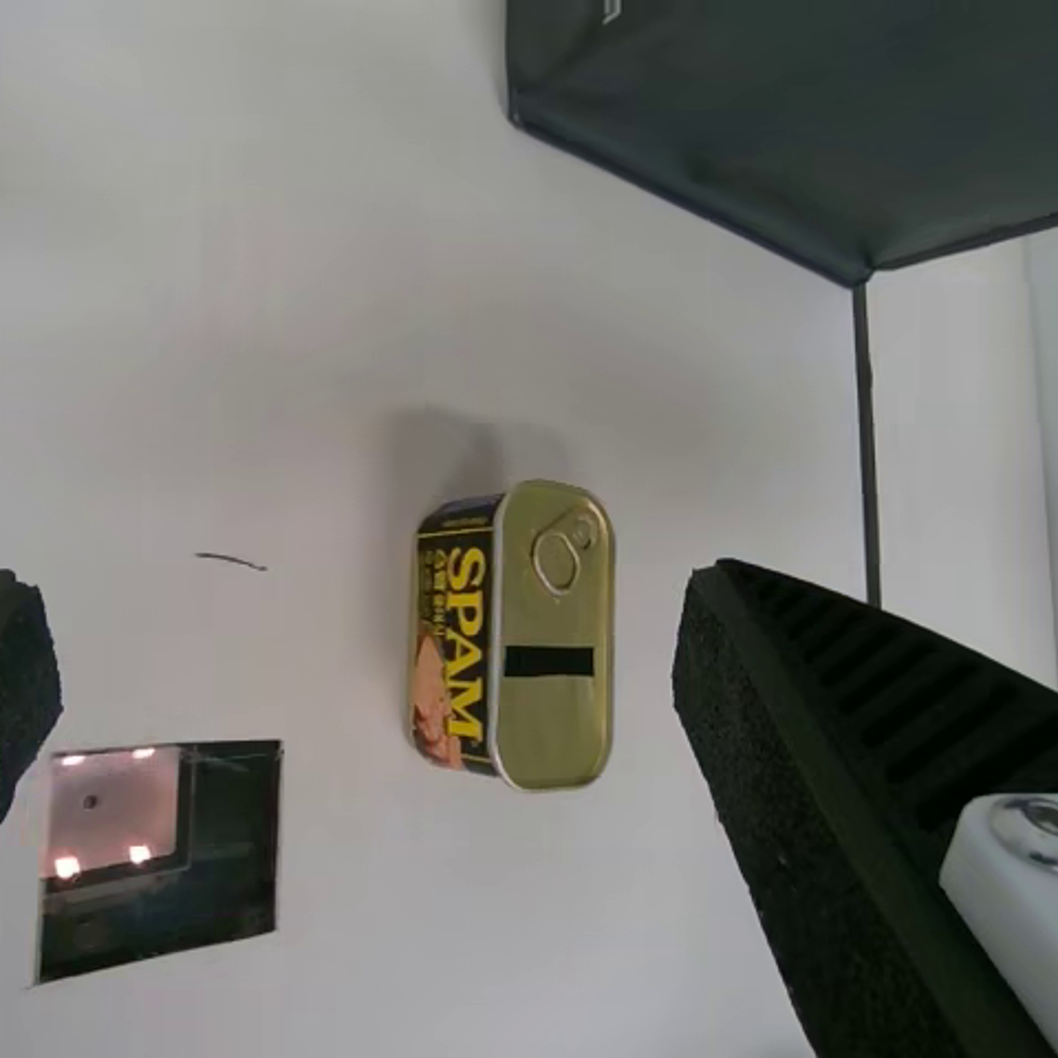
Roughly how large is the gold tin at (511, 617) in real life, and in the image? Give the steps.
Actual span ~ 9.1 cm
Edge pixels: (509, 783), (513, 488)
Apparent span = sqrt((513 - 509)**2 + (783 - 488)**2) = 295 px
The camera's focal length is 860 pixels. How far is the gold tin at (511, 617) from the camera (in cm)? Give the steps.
Distance from the camera = focal length * actual span / apparent span = 860 * 9.1 / 295 = 26.5 cm
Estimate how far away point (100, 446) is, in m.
0.25
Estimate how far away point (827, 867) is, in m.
0.07
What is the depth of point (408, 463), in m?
0.31
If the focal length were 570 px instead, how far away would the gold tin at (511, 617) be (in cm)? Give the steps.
Distance from the camera = focal length * actual span / apparent span = 570 * 9.1 / 295 = 17.6 cm
